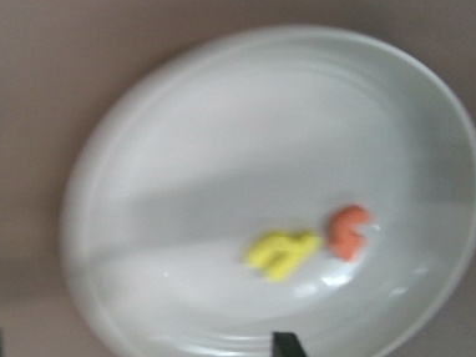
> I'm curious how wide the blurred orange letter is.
2.1 cm wide.
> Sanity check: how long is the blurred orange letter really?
Probably 2.9 cm.
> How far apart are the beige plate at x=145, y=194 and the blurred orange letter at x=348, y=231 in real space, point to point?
approx 10.6 cm
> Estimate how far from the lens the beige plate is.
About 23.7 cm from the camera.
